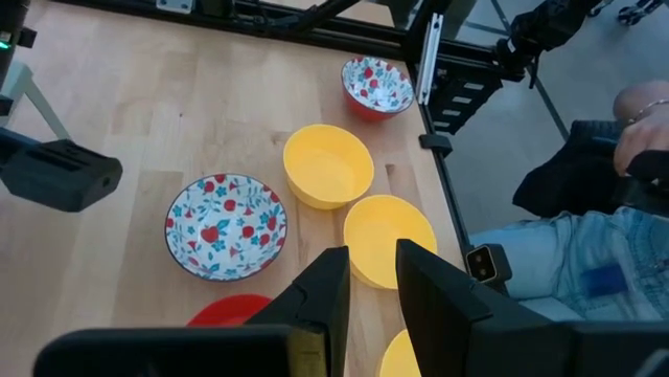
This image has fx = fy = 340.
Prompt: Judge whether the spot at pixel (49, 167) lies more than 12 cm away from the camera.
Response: Yes.

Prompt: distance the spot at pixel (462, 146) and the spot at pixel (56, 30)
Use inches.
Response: Best guess: 67 in.

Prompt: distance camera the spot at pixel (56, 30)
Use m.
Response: Close to 0.46 m.

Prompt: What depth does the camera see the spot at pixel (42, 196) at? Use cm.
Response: About 17 cm.

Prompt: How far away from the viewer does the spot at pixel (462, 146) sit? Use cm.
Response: It's roughly 180 cm from the lens.

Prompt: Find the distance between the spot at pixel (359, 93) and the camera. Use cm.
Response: Roughly 56 cm from the viewpoint.

